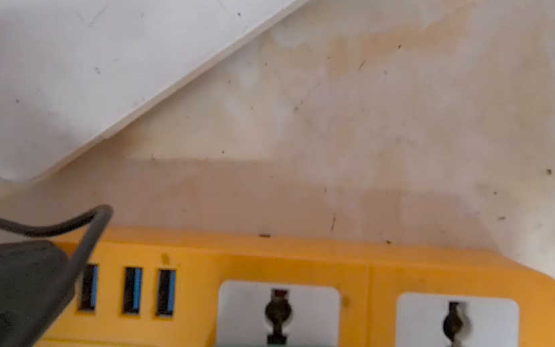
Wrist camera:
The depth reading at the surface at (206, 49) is 14.5 cm.
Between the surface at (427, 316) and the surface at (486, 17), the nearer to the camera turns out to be the surface at (427, 316).
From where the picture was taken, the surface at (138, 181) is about 15.8 cm away.
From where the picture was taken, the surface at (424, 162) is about 16.1 cm away.
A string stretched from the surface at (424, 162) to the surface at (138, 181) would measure 10.1 cm.
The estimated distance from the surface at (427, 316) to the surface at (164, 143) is 9.8 cm.
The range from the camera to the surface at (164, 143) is 15.8 cm.
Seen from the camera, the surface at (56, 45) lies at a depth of 14.5 cm.
